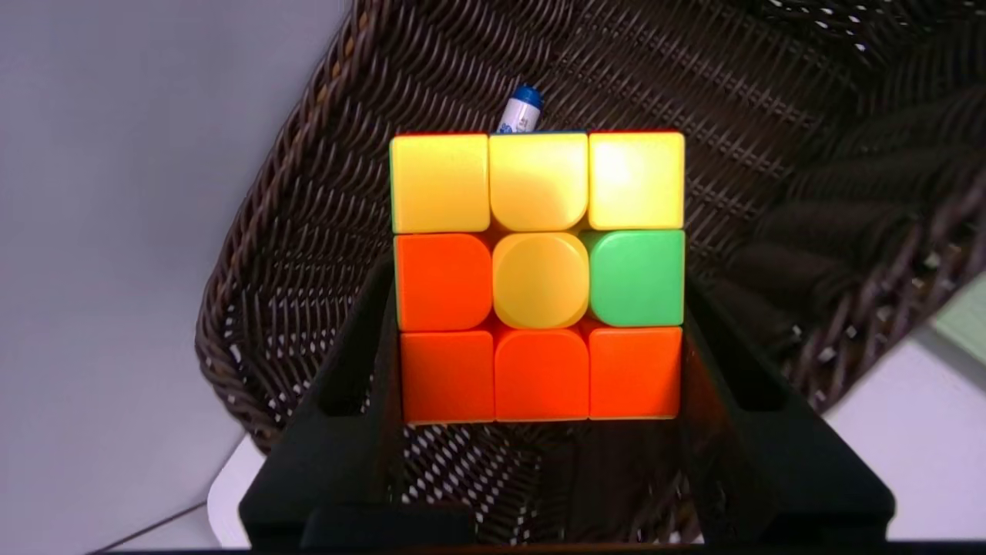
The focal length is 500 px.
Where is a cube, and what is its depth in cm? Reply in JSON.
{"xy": [539, 277], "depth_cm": 10.5}
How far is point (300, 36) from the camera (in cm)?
18.1
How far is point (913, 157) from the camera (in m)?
0.139
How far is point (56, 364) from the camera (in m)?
0.212
